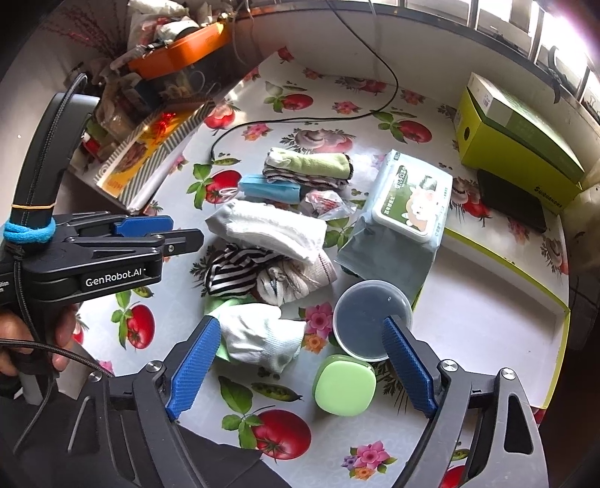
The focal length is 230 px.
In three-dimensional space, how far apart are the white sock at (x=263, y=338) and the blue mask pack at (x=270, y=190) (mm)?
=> 185 mm
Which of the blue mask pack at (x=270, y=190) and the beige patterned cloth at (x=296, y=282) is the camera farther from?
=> the blue mask pack
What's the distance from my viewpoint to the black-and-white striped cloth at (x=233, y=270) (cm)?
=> 24.9 cm
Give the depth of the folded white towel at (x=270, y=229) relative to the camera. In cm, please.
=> 23.0 cm
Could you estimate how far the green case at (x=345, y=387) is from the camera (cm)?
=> 16.4 cm
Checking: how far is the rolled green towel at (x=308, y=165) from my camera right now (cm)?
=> 26.7 cm
